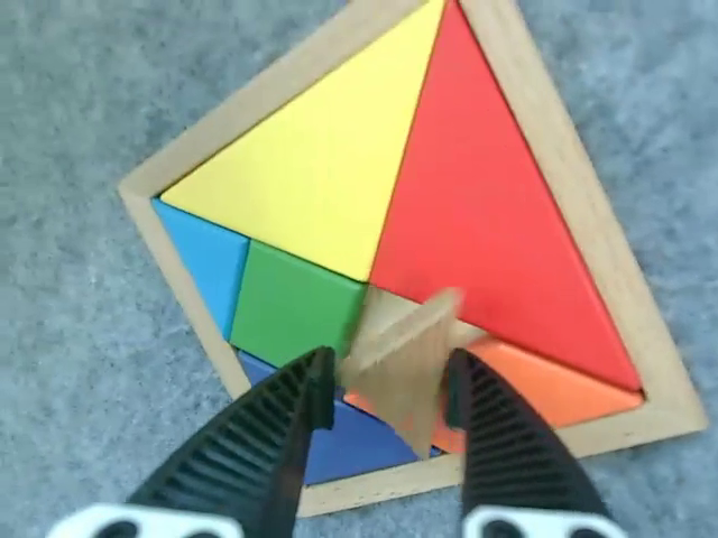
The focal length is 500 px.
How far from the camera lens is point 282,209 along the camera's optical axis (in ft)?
0.443

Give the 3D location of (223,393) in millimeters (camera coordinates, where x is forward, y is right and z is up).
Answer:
(173, -50, -43)

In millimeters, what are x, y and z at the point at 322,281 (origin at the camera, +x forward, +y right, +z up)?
(136, -13, -3)

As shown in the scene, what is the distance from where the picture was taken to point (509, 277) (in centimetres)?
11.7

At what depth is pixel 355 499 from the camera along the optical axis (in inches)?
6.07

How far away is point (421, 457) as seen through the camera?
13.9 cm

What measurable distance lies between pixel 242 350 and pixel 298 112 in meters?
0.074

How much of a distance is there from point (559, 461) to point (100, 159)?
0.159 m

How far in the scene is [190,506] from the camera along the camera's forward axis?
7.8 centimetres

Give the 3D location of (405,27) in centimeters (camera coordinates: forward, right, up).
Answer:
(11.1, 0.7, 5.3)

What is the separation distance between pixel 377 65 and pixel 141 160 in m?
0.086

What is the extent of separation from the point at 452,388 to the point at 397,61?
0.074 metres

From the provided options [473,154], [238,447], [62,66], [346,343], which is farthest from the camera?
[62,66]

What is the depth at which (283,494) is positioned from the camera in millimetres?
89

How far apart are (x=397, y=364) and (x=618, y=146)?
0.224 feet

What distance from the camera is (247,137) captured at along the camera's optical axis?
13.4 cm

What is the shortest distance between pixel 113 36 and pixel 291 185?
0.075 m

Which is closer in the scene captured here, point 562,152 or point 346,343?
point 562,152

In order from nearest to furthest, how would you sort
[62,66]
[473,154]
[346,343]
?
[473,154] < [346,343] < [62,66]

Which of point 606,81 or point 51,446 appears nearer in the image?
point 606,81

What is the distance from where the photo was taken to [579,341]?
0.115 meters

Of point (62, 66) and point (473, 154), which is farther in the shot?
point (62, 66)

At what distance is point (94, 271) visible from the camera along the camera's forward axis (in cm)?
18.0
